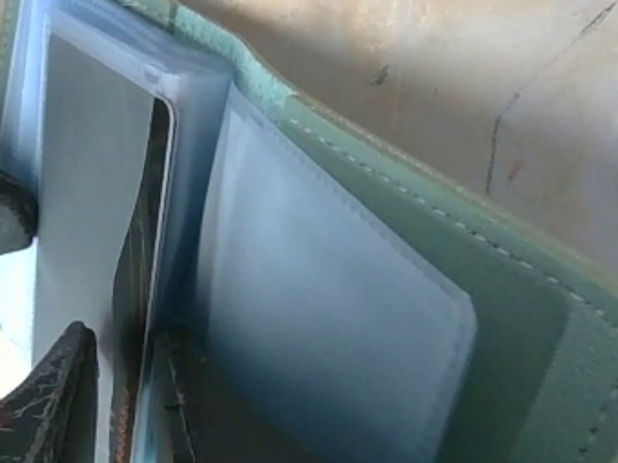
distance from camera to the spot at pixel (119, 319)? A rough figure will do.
Roughly 14 centimeters.
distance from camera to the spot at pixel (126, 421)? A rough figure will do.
Roughly 15 centimeters.
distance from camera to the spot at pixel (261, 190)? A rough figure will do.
Roughly 12 centimeters.
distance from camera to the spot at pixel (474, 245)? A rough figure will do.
Roughly 11 centimeters.
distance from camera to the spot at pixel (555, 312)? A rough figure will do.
Roughly 10 centimeters.
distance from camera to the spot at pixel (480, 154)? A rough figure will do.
Roughly 12 centimeters.
